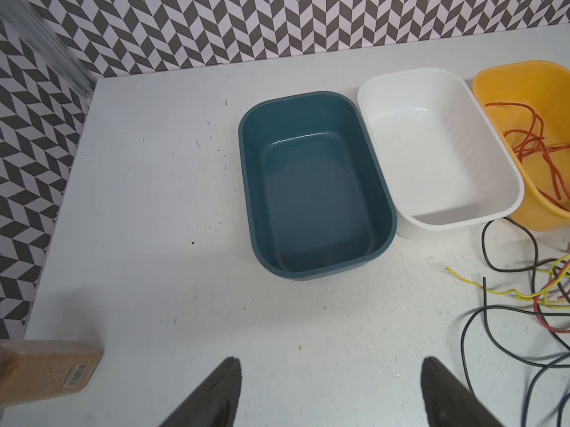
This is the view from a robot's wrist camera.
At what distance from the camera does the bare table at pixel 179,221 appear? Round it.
I'd estimate 37 centimeters.
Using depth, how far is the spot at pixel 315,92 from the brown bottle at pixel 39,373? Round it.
Straight line: 41 centimeters.
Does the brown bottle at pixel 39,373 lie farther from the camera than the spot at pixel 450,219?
No
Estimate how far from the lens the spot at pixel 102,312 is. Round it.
About 32 centimeters from the camera.
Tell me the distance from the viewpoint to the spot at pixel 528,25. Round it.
Roughly 49 centimeters.
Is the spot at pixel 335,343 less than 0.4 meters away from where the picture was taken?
Yes
